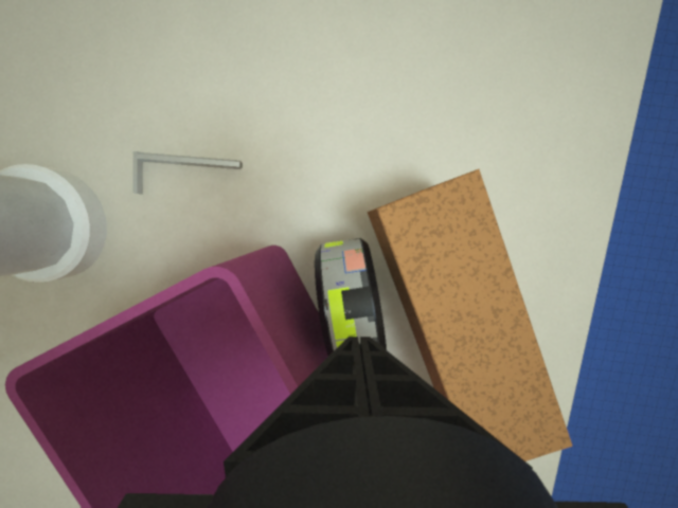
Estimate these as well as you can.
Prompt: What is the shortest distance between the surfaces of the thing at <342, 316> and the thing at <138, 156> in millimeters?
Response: 91

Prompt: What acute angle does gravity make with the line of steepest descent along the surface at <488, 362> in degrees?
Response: 90

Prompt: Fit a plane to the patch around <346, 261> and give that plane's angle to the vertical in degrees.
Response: 41

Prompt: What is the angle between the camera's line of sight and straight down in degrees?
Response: 7

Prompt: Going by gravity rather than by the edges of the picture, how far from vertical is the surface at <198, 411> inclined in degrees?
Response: 0

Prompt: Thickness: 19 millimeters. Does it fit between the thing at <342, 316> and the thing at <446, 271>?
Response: No.

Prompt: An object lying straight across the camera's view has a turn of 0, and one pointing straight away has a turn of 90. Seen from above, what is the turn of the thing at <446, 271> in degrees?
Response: 69

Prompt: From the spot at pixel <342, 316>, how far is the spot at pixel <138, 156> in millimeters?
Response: 205

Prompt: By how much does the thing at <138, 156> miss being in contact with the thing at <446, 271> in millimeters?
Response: 104

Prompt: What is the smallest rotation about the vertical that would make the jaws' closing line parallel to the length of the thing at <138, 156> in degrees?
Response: 4

